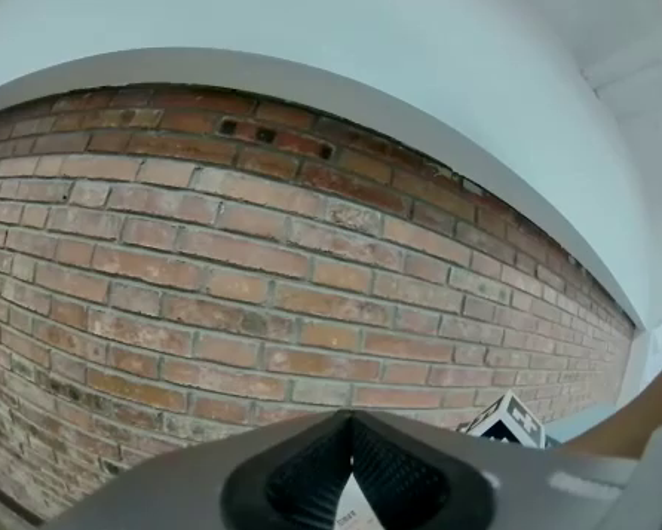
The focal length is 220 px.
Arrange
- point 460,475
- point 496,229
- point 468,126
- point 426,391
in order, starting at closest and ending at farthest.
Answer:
point 460,475 → point 468,126 → point 426,391 → point 496,229

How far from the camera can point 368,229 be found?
0.438m

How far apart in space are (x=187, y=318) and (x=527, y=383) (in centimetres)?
96.5

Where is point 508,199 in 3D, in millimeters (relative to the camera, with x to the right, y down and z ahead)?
(429, -179, 458)

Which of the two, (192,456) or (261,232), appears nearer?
(192,456)

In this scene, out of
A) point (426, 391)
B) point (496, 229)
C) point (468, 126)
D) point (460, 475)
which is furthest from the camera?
point (496, 229)

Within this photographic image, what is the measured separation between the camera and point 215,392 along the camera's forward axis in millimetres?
349

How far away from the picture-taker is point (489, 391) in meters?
0.472

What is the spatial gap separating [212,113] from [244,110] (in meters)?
0.062

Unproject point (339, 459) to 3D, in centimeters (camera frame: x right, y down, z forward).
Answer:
(0.2, 8.8, 7.9)

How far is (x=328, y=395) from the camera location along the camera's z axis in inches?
15.33

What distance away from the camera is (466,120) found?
34.3 cm

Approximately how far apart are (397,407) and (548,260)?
0.701 m

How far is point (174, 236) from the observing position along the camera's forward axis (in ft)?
1.198

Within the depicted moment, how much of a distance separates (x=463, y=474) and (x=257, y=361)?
0.393 meters

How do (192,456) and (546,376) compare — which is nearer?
(192,456)

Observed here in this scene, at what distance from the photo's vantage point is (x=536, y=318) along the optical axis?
0.535 metres

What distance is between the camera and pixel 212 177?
38.8cm

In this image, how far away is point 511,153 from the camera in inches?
14.37

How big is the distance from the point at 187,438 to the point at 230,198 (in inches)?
18.43

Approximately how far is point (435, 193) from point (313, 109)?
0.319 m

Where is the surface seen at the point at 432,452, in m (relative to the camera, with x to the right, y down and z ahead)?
(0.031, 0.057, 0.050)

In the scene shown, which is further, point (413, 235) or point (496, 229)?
point (496, 229)
